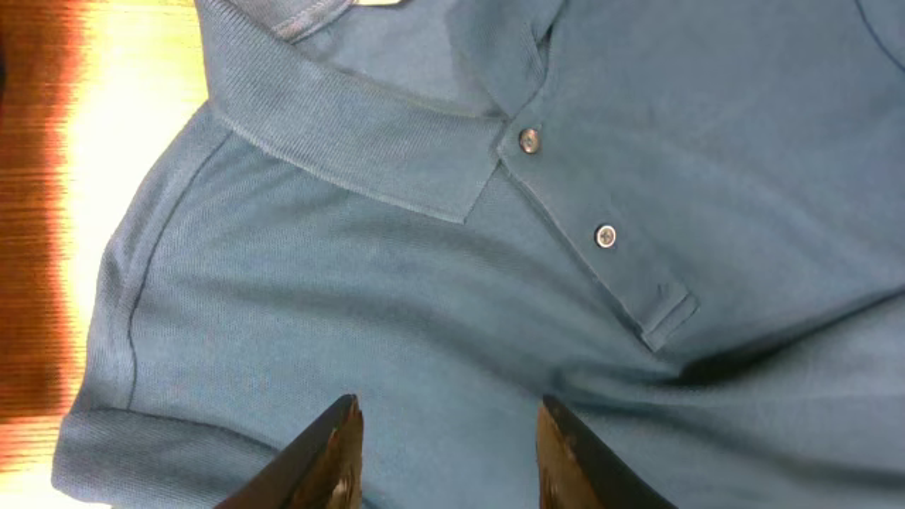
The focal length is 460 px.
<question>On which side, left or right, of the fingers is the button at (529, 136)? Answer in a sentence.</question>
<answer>The lateral correction needed for the button at (529, 136) is to the right.</answer>
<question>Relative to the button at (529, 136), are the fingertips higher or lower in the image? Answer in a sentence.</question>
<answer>In the image, the fingertips appear lower than the button at (529, 136).</answer>
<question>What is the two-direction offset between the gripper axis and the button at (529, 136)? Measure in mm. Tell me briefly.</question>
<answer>It's 38 mm right and 26 mm up.</answer>
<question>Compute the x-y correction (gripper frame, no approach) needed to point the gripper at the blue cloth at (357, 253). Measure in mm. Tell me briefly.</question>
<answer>Move the gripper 44 mm left and 22 mm down.</answer>
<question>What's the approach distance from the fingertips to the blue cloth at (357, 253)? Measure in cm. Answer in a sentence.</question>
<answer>Counting only the direction the gripper points, the blue cloth at (357, 253) is ahead of the jaw tips by 12.2 cm.</answer>
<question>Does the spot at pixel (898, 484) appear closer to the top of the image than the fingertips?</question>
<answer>No.</answer>
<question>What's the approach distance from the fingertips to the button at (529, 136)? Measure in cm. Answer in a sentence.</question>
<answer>The fingertips would draw even with the button at (529, 136) after a forward move of 15.6 cm.</answer>
